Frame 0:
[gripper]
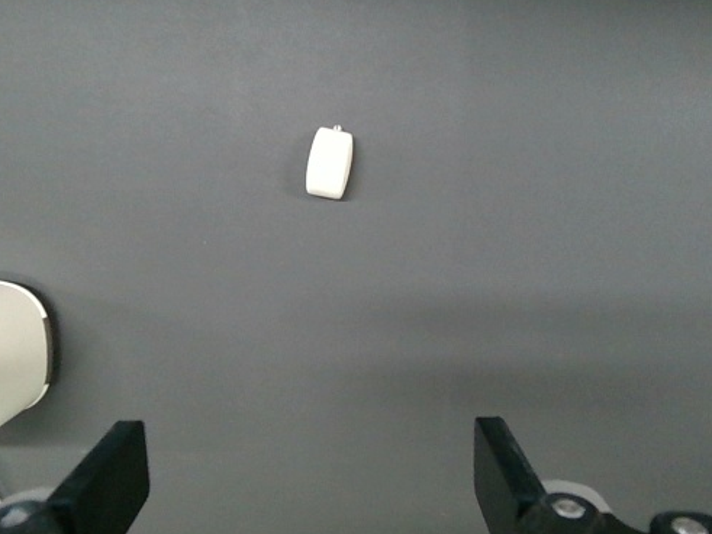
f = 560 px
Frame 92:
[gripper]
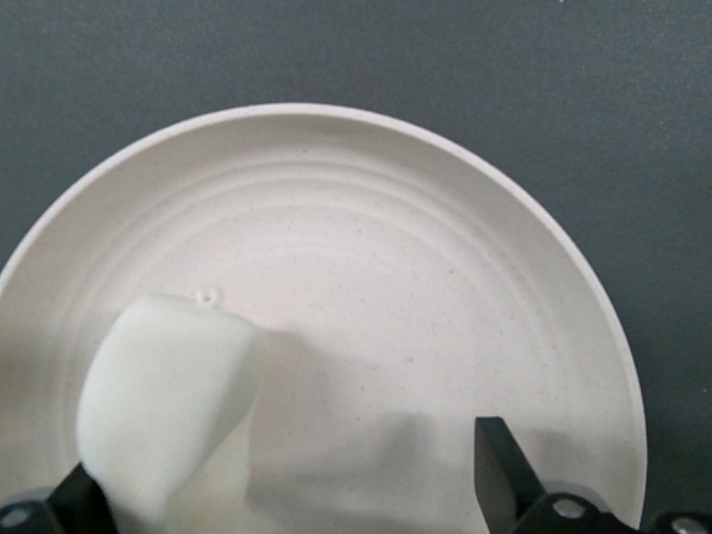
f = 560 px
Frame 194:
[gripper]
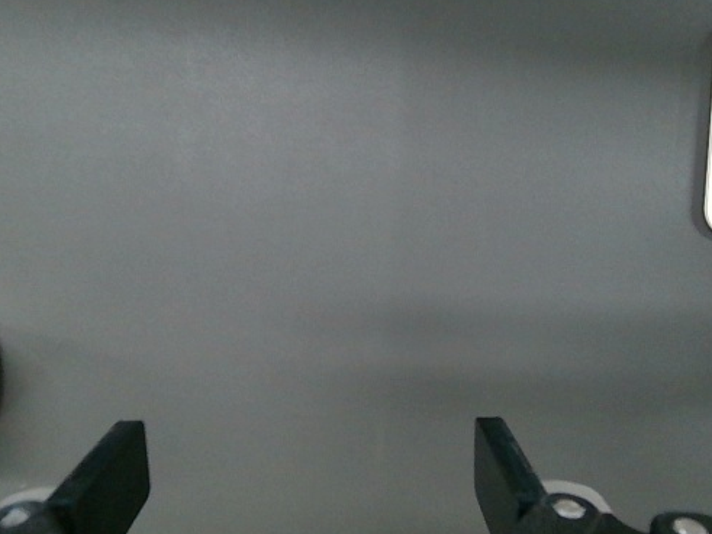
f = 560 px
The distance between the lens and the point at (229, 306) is 58 cm.
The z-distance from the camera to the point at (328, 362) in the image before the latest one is 18 cm.
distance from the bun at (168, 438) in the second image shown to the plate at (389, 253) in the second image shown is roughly 9 cm
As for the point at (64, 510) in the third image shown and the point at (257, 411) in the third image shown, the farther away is the point at (257, 411) in the third image shown.
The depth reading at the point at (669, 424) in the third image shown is 61 cm.
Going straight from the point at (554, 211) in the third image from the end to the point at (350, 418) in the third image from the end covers 29 cm.
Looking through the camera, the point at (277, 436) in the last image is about 60 cm away.
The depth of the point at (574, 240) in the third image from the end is 55 cm.
